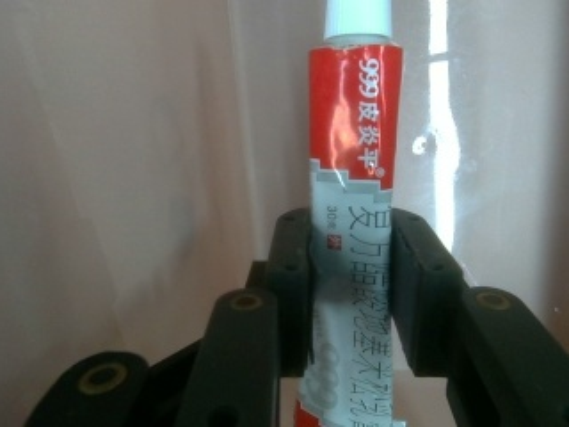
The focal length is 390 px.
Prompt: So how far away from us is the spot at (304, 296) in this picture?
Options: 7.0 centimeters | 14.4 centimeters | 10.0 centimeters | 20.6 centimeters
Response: 7.0 centimeters

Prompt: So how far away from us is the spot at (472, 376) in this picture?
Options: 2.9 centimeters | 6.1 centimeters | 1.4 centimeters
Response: 6.1 centimeters

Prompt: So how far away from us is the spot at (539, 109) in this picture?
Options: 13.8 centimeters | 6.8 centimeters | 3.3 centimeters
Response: 13.8 centimeters

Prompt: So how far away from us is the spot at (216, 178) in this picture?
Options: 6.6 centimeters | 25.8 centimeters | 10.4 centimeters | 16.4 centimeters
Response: 16.4 centimeters

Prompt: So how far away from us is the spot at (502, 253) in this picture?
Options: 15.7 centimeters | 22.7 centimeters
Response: 15.7 centimeters

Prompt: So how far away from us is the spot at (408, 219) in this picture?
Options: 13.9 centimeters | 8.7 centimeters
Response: 8.7 centimeters

